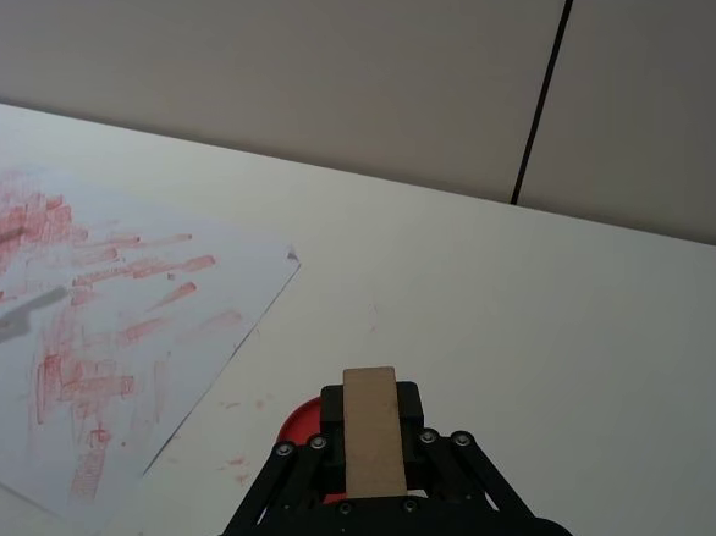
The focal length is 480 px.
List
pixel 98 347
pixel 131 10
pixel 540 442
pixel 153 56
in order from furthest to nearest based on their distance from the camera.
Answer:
pixel 153 56, pixel 131 10, pixel 98 347, pixel 540 442

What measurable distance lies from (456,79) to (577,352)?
205 mm

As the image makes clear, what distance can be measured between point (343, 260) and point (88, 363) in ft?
0.585

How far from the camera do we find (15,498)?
0.231m

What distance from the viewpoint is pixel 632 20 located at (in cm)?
28.4

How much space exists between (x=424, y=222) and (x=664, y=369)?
0.190 m

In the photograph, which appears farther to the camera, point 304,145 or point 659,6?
point 304,145

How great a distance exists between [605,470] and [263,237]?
0.882 ft

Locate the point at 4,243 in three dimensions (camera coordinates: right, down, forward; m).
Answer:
(-0.266, -0.018, 0.358)

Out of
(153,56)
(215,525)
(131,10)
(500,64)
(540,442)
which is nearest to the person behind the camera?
(215,525)

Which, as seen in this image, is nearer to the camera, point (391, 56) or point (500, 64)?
point (500, 64)

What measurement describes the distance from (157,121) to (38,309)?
0.764 ft

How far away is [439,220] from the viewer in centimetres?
38.5

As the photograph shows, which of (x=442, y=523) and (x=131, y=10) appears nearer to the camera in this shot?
(x=442, y=523)

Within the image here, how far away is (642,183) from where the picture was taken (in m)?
0.354

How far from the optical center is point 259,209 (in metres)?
0.394

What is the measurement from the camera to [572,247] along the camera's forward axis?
1.190 ft

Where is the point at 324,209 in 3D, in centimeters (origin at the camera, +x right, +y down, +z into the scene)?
(-2.7, -4.8, 39.5)

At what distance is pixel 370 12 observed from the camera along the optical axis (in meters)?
0.334

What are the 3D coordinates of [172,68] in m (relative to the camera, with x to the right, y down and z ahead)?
(-0.163, -0.176, 0.423)

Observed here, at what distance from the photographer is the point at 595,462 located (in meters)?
0.248

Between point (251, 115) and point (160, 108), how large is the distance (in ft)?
0.321

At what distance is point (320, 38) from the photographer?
0.359 meters
